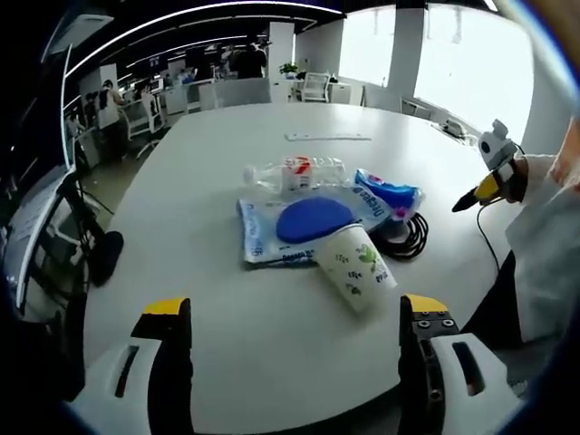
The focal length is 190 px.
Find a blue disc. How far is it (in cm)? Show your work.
Pixel: (313, 217)
Edge pixels: (276, 230), (347, 206)
Span in pixels = sqrt((347 - 276)^2 + (230 - 206)^2) = 75 px
Real span ≈ 11.1 cm
Depth = focal length * real span / span in pixels = 190 * 11.1 / 75 = 28.1 cm
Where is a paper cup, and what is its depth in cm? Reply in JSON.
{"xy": [347, 256], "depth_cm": 17.9}
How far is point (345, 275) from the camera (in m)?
0.175
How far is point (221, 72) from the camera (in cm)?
224.1
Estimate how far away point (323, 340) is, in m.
0.166
